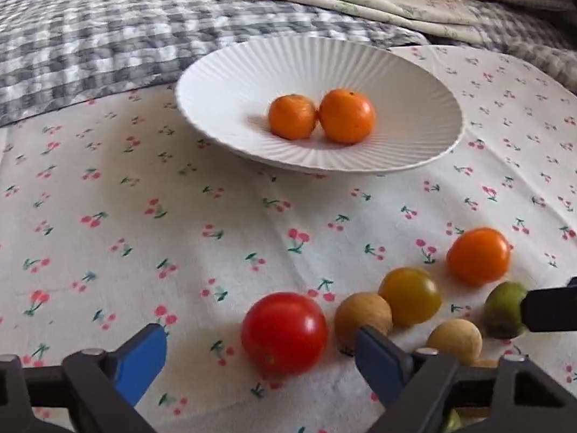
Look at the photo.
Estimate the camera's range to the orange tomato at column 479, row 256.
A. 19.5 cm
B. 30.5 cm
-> A. 19.5 cm
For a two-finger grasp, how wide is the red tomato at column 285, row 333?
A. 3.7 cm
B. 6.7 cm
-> A. 3.7 cm
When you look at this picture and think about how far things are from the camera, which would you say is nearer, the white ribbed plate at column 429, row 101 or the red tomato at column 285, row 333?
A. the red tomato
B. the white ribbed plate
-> A. the red tomato
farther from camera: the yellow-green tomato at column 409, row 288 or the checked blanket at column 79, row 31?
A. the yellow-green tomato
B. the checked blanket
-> B. the checked blanket
